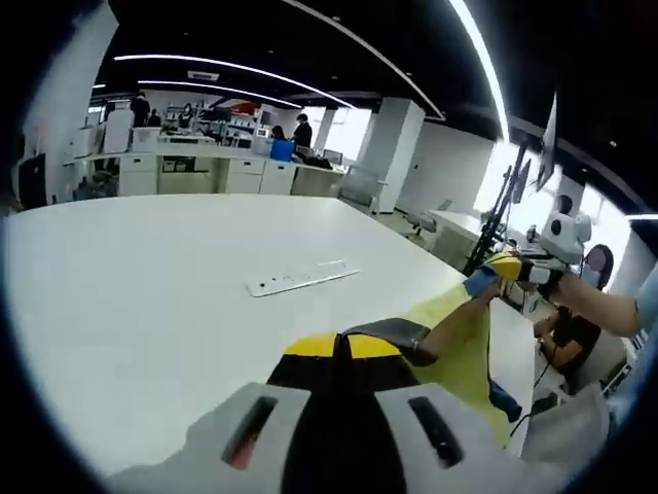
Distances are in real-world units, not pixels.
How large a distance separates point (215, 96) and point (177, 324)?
22.688 ft

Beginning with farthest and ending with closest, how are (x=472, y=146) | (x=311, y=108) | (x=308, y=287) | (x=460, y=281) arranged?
(x=311, y=108)
(x=472, y=146)
(x=460, y=281)
(x=308, y=287)

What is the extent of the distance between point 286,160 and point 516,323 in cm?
254.3

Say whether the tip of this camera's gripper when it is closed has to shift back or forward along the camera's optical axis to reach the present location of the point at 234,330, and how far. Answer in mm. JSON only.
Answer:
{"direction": "forward", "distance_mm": 152}

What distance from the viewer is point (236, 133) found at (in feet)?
15.04

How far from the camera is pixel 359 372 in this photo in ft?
0.25

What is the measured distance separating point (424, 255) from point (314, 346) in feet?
2.56

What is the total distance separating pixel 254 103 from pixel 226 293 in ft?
23.00

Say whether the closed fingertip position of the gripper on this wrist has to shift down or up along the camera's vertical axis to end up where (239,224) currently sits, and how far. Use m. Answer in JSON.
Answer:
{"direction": "up", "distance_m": 0.101}

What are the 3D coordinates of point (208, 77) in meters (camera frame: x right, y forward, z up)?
(-3.323, 3.538, 4.174)

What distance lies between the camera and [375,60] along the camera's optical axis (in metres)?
2.62

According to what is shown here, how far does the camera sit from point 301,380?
0.232ft

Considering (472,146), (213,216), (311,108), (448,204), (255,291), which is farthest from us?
(311,108)

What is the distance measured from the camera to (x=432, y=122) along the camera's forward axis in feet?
14.25

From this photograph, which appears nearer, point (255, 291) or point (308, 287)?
point (255, 291)

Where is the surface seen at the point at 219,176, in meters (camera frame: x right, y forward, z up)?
(-1.349, 2.108, 0.740)

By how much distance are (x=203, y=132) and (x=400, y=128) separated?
4598 millimetres

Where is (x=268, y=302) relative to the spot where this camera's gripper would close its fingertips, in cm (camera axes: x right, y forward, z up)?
(-12.0, 23.3, -5.5)

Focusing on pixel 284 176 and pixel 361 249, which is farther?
pixel 284 176

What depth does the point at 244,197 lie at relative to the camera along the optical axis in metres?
0.81

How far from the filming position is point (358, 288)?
47.9 cm

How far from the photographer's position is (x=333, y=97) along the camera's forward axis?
15.493 feet

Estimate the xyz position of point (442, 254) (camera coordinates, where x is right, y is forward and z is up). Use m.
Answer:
(1.261, 2.426, -0.154)

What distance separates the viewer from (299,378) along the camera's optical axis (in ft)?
0.24

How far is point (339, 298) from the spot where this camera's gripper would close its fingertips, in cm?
31.2

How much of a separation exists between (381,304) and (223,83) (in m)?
6.58
